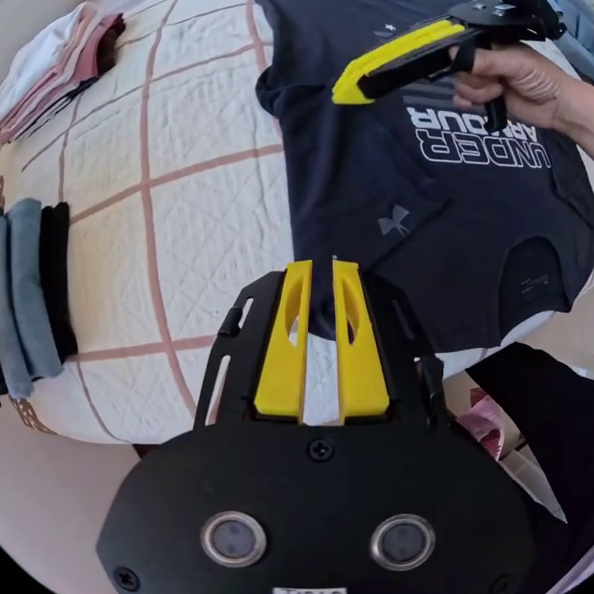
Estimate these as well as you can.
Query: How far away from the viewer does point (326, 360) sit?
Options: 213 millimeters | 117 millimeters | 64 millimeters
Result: 213 millimeters
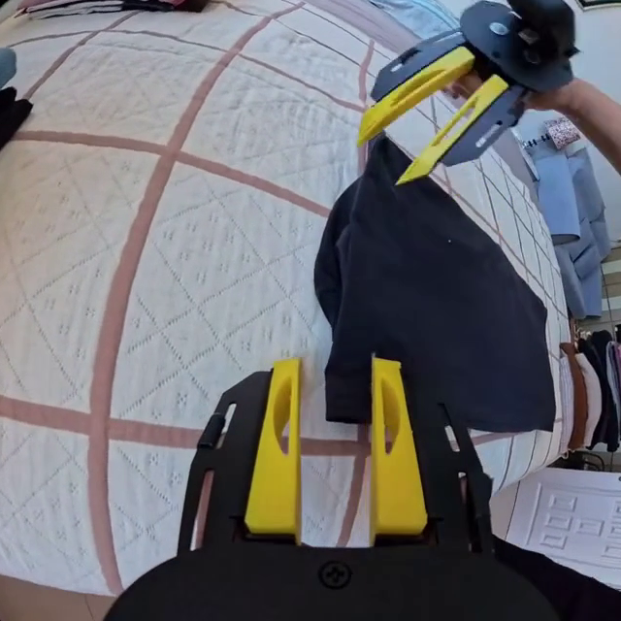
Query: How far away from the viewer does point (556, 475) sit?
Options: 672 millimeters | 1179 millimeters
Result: 1179 millimeters
